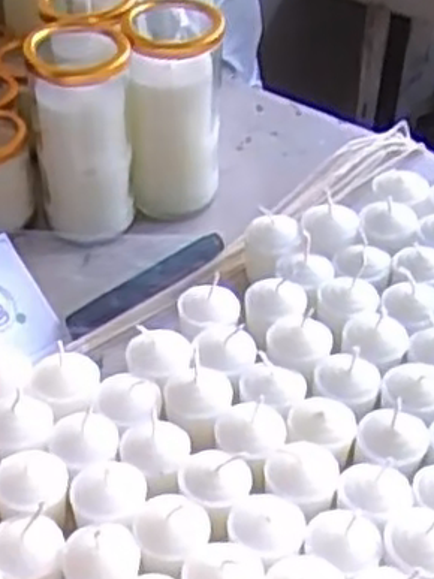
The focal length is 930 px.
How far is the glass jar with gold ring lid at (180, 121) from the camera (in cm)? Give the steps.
Endpoints: (173, 0), (173, 221)
Actual size ≈ 16.5 cm
Size in pixels = 221 - 0 = 221 px
Distance = focal length * actual size / size in pixels = 930 * 16.5 / 221 = 69.4 cm
